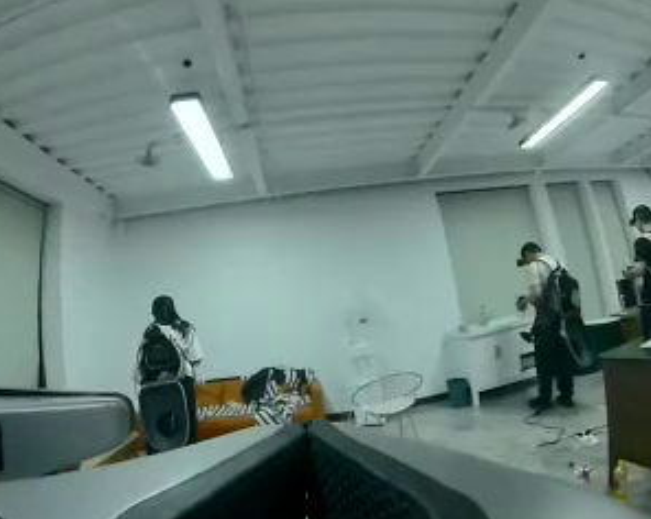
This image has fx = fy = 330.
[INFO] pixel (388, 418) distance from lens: 3.22 metres
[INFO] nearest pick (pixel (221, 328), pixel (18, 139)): Pixel (18, 139)
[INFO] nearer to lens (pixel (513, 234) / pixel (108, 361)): Pixel (108, 361)
